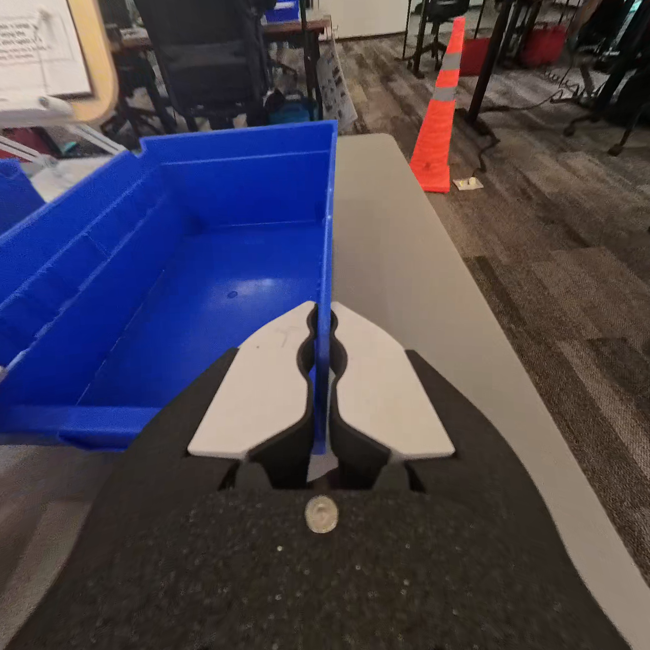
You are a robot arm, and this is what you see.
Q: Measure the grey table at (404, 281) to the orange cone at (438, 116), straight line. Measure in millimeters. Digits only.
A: 1660
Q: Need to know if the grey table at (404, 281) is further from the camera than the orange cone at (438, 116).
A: no
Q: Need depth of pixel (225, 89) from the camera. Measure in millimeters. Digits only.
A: 1477
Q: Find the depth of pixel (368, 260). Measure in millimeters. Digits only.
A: 319
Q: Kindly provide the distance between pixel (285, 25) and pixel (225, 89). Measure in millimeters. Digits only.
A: 540
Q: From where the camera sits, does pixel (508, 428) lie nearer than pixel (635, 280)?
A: yes
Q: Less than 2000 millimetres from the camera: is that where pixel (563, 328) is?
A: yes
